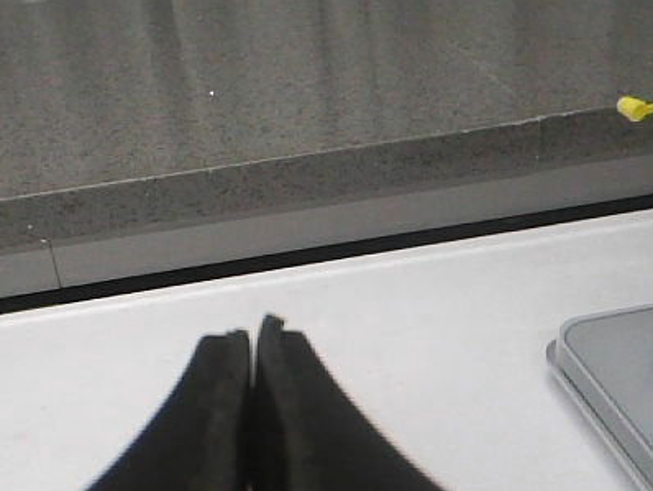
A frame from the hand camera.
In camera coordinates, pixel (92, 166) has a depth of 59 cm.
The distance from the camera to pixel (489, 89) is 66 cm.
How much farther pixel (338, 209) is than pixel (240, 357) from the camera: 50 cm.
The estimated depth of pixel (271, 270) from the camera is 63 cm.
Between pixel (471, 238) and pixel (453, 53), the distance is 20 cm.
